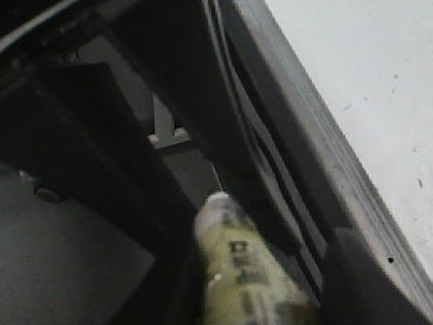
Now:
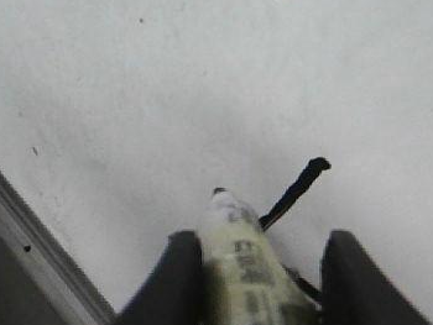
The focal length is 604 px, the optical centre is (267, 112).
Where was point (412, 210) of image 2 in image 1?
out of view
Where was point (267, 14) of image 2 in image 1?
out of view
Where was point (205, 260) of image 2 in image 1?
on the gripper
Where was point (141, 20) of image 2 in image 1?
out of view
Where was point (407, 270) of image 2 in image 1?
out of view
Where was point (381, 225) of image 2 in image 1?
out of view
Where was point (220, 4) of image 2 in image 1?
out of view
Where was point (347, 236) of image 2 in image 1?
on the gripper
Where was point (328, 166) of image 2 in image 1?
out of view
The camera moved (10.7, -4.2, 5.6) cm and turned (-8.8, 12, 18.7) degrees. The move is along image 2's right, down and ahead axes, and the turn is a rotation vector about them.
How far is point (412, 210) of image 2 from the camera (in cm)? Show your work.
Match in image 1: out of view, so can't triangulate
Depth ≈ 17.6 cm
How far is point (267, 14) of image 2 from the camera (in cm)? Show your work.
Match in image 1: out of view, so can't triangulate
Depth ≈ 19.6 cm
